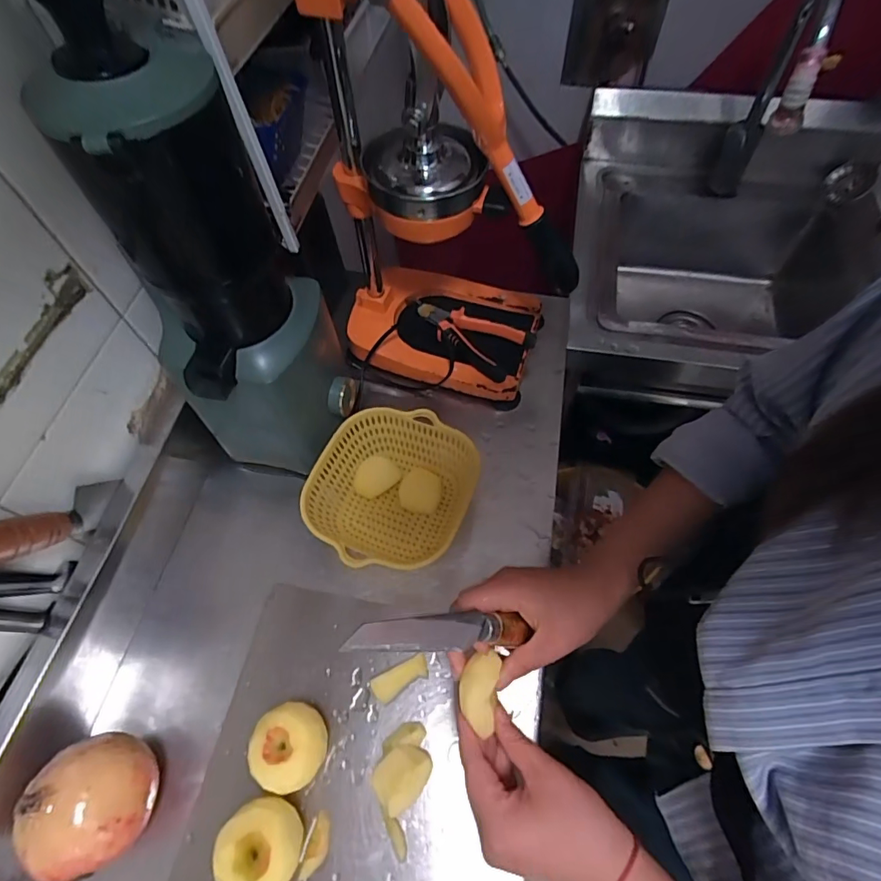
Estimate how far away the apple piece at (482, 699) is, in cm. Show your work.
Opposite edges: (490, 648), (480, 738)
Physical size ~ 6.3 cm
Size in the image = sqrt((490 - 480)**2 + (738 - 648)**2) = 91 px
Focal length ~ 490 px
Depth = focal length * physical size / size in the image = 490 * 6.3 / 91 = 33.9 cm
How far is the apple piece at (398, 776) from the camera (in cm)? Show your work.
Opposite edges: (427, 751), (384, 814)
Physical size ~ 6.7 cm
Size in the image = sqrt((427 - 384)**2 + (814 - 751)**2) = 76 px
Depth = focal length * physical size / size in the image = 490 * 6.7 / 76 = 43.2 cm
